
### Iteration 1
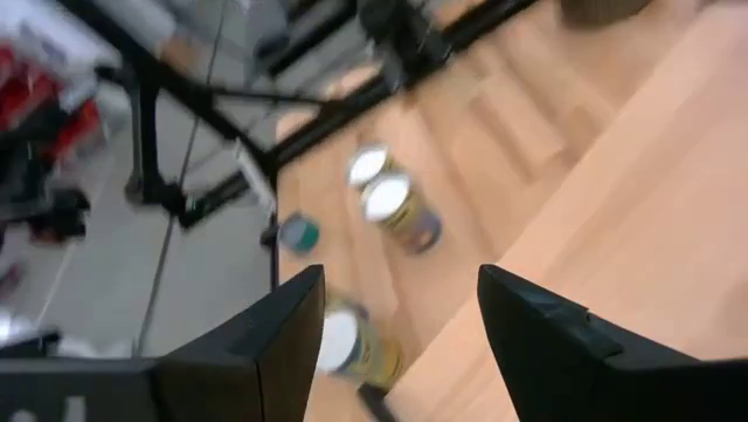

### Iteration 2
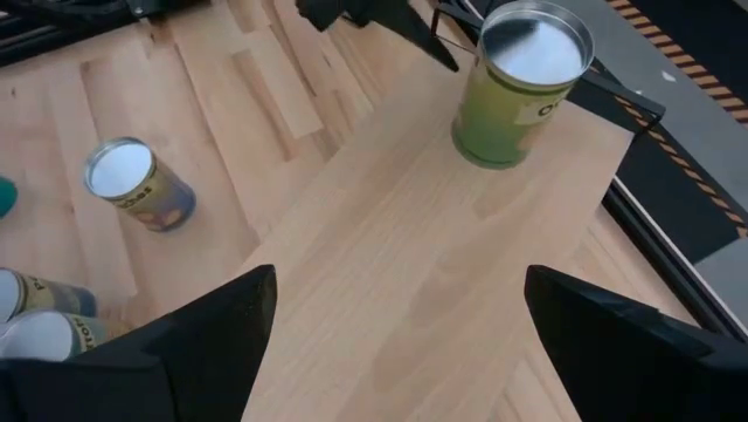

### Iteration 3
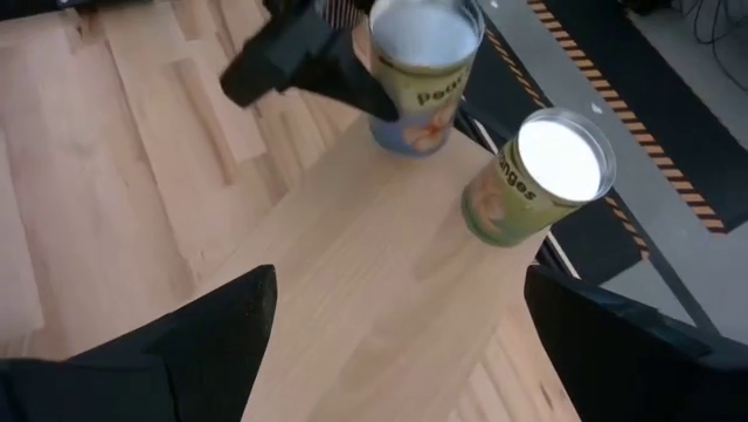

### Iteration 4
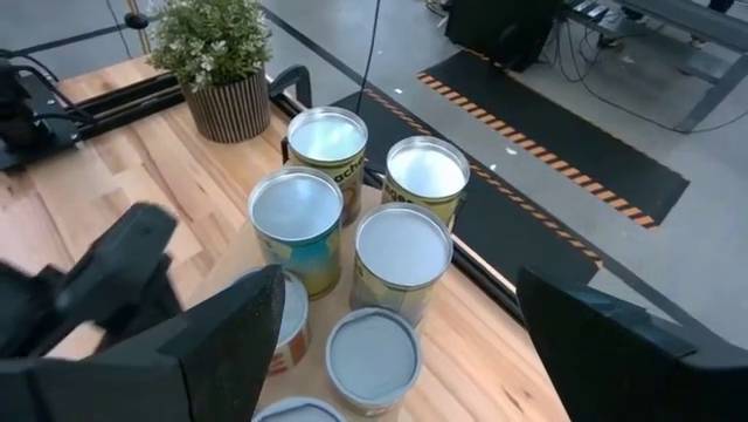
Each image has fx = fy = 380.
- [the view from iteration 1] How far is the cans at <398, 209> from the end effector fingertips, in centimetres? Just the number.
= 32.7
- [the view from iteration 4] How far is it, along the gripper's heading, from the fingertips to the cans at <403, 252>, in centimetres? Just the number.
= 13.9
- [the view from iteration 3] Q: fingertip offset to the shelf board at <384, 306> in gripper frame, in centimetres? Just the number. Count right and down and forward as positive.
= (0.0, 11.2, 15.0)
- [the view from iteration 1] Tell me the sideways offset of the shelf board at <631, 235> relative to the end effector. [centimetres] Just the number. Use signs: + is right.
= 15.8
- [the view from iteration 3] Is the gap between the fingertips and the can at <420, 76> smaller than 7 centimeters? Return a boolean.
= False
